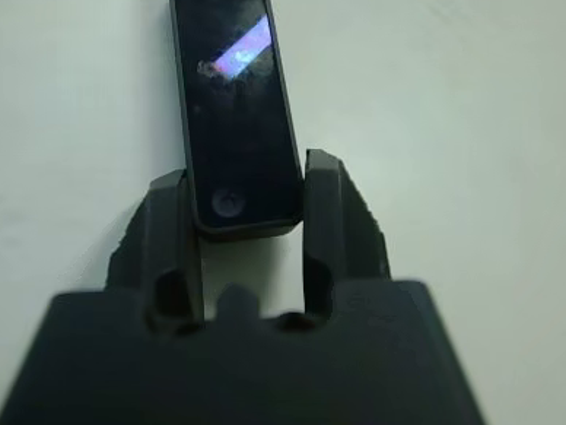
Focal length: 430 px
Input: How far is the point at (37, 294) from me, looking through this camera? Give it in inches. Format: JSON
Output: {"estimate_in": 5.2}
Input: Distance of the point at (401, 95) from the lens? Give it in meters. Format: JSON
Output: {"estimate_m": 0.178}
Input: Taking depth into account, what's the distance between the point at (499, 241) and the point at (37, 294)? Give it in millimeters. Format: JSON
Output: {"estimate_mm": 164}
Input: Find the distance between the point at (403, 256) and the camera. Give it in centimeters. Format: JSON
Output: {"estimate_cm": 16.0}
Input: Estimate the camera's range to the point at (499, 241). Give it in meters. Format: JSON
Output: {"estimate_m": 0.170}
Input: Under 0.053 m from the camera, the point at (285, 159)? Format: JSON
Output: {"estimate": false}
